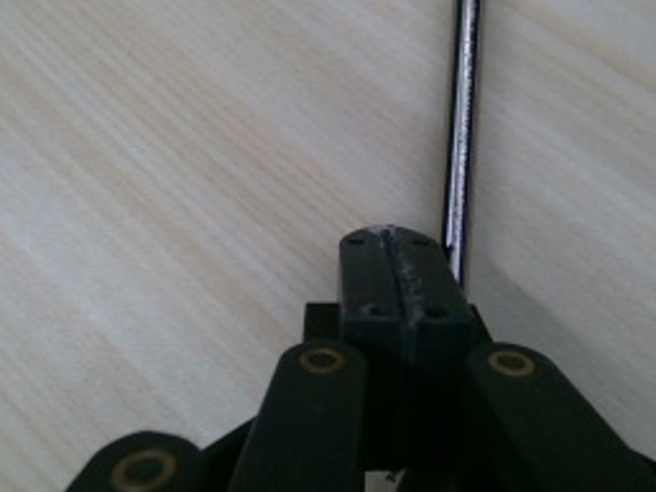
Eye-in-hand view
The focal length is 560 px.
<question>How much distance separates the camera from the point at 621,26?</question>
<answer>0.123 meters</answer>
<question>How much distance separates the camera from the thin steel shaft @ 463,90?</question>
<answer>0.120 meters</answer>
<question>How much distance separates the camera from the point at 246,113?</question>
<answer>0.126 meters</answer>
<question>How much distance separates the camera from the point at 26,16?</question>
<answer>0.133 meters</answer>
